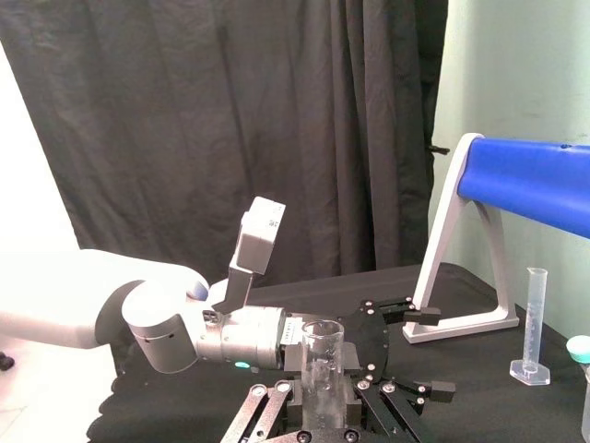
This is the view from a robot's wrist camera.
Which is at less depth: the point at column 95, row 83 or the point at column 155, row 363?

point at column 155, row 363

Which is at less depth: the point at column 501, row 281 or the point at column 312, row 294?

point at column 501, row 281

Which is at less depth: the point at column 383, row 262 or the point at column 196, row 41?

point at column 383, row 262

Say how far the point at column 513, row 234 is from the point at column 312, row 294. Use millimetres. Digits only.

628

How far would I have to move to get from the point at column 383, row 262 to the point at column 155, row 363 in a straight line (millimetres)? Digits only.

642

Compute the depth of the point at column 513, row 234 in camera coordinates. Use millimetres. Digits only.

957

